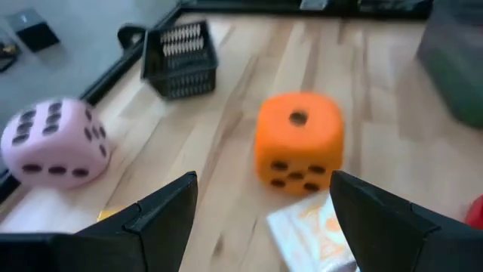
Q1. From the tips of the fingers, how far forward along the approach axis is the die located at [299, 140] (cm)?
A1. 10.2 centimetres.

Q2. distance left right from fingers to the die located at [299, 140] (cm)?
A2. Right: 3.7 centimetres.

